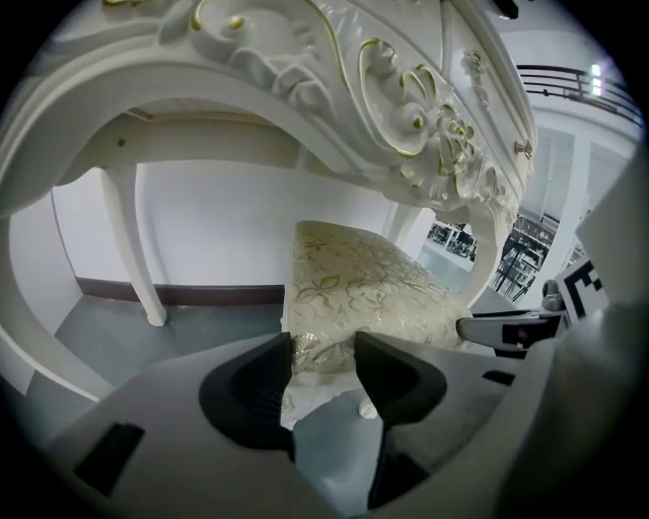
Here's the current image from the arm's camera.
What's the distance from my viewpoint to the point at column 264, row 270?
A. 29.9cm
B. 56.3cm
B
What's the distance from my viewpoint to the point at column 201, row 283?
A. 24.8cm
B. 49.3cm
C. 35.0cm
B
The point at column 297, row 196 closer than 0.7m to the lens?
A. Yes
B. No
A
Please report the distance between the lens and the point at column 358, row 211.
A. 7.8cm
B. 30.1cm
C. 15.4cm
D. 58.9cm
D
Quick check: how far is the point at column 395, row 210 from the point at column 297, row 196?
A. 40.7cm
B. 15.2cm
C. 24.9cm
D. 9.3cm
A
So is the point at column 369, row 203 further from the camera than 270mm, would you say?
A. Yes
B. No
A
